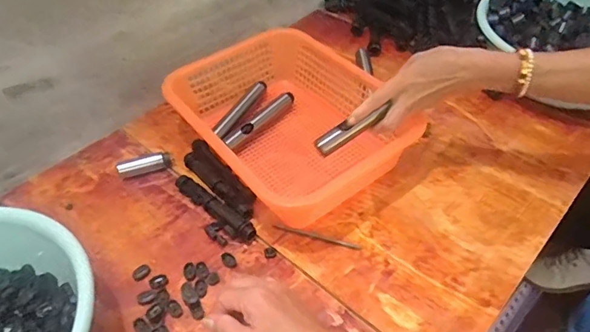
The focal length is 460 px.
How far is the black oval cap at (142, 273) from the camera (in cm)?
56.0
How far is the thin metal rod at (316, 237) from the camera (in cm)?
58.3
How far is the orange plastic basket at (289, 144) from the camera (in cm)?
67.8
